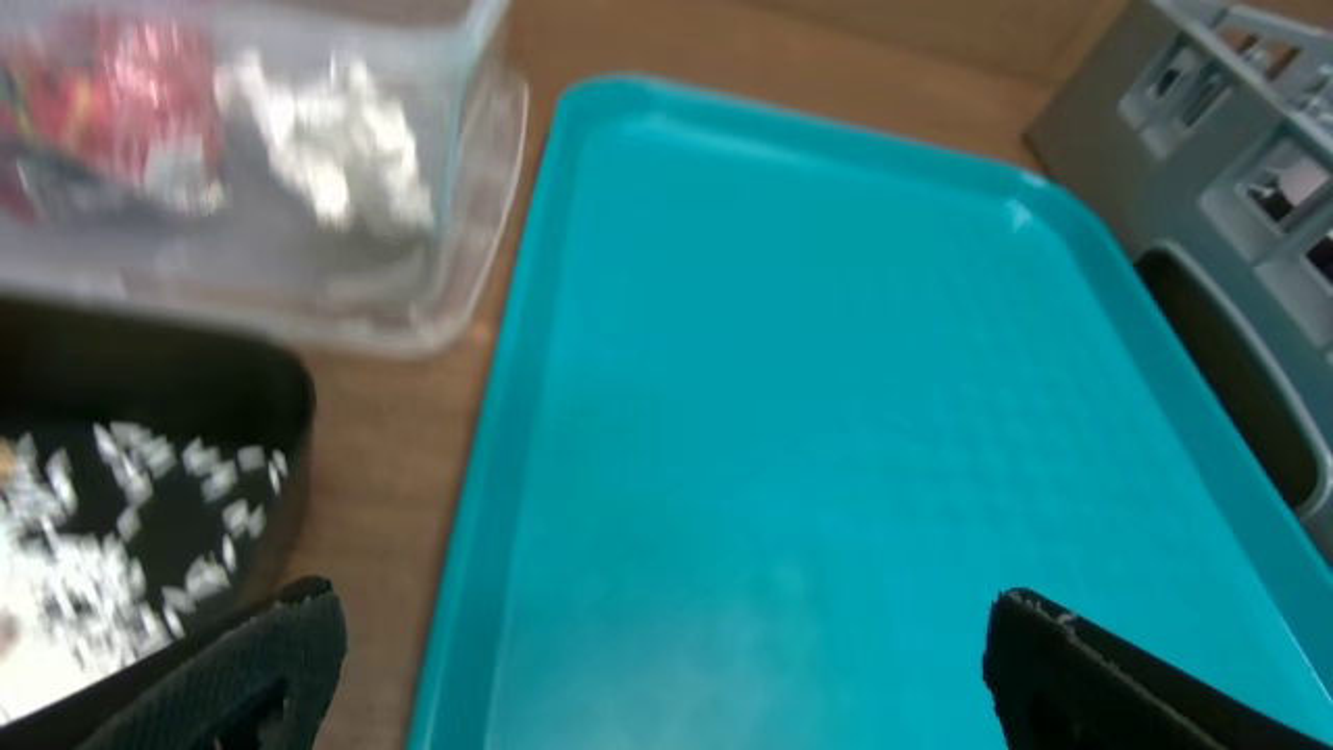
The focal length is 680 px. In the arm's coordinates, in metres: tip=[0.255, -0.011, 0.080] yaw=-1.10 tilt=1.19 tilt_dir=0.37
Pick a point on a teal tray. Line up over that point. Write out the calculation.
Teal tray: at (854, 415)
Spot straight below the gripper: below the picture
Gap right in the picture ≈ 0.094 m
Gap up in the picture ≈ 0.119 m
Picture right, in the arm's axes = (cos(yaw), sin(yaw)) = (cos(-1.10), sin(-1.10)) = (0.454, -0.891)
Picture up, in the arm's axes = (-sin(yaw), cos(yaw)) = (0.891, 0.454)
Move = gap right · picture right + gap up · picture up = 0.094 · (0.454, -0.891) + 0.119 · (0.891, 0.454) = (0.149, -0.030) m
Goal = tip + move = (0.255, -0.011) + (0.149, -0.030) = (0.404, -0.041) m
Distance to move = √(0.149² + (-0.030)²) = 0.152 m
Lined up before the move (within 0.02 m)? 0.152 ≥ 0.02, so no
